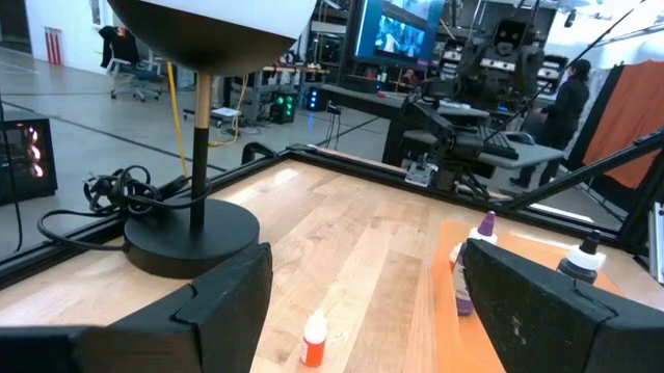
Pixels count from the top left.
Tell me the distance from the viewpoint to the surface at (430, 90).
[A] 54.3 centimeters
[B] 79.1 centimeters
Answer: B
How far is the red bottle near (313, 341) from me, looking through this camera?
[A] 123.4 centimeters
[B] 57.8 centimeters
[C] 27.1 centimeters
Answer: C
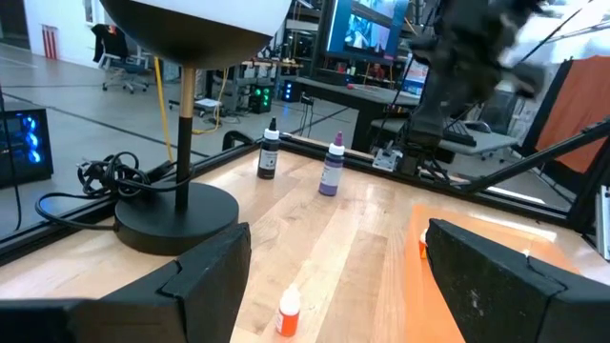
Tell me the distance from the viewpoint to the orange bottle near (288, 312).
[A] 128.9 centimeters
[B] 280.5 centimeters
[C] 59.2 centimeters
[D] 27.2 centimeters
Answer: D
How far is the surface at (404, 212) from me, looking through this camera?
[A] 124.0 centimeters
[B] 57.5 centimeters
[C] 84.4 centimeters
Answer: B
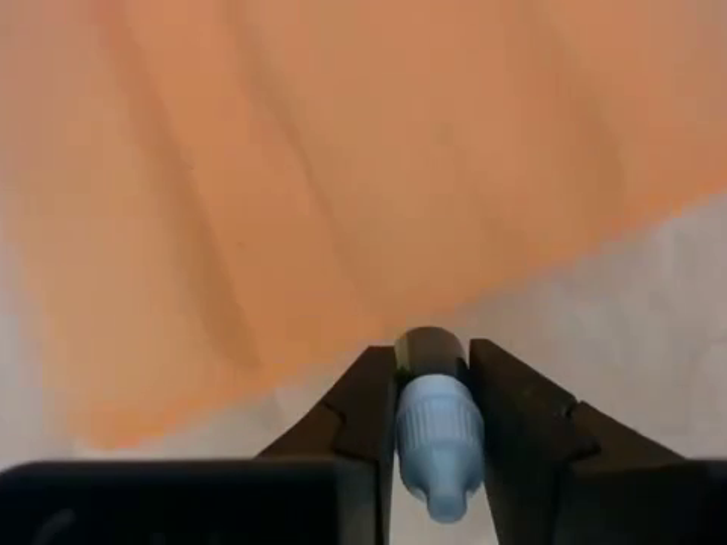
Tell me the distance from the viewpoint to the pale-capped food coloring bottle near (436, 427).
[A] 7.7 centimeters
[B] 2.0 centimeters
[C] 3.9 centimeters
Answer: A
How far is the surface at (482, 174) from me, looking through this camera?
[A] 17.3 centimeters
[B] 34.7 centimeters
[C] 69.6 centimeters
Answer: A
